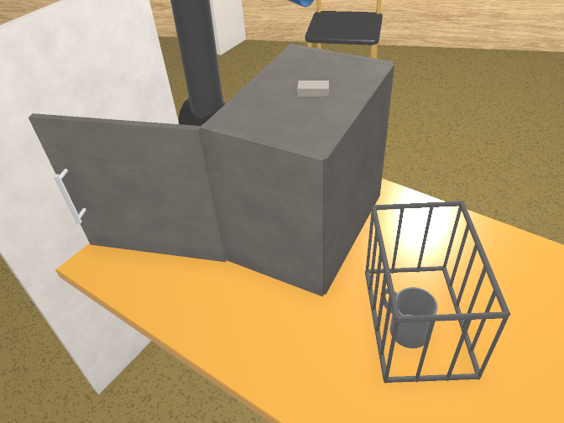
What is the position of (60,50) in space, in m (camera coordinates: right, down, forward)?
(-0.546, -0.397, 1.202)

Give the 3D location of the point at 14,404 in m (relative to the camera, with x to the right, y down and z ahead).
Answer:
(-0.996, 0.721, 1.815)

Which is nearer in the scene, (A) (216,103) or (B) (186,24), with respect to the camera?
(B) (186,24)

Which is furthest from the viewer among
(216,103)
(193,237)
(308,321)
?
(216,103)

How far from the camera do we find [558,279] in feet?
3.21

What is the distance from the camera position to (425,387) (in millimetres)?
833

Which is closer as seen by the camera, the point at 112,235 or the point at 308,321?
the point at 308,321

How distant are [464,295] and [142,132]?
68.9 centimetres

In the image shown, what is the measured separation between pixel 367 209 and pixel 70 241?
2.936 ft

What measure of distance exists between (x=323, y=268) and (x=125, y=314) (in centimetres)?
41.0

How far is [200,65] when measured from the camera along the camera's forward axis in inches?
41.09

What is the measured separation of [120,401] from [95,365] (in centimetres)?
17.6

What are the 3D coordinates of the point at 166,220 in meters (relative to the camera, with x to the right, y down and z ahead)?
(-0.238, 0.018, 1.003)

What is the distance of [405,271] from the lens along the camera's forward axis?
1.01 meters

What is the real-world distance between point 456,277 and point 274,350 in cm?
40.6

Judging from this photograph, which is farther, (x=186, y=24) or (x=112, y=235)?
(x=112, y=235)

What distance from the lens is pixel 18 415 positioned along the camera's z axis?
178.6cm

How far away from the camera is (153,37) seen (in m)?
1.42

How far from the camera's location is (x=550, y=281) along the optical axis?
0.98 m

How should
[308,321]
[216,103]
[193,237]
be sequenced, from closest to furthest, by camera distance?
[308,321] < [193,237] < [216,103]

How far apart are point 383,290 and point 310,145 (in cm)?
27.4

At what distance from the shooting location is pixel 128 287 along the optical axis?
1.03 m

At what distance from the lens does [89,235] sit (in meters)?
1.10
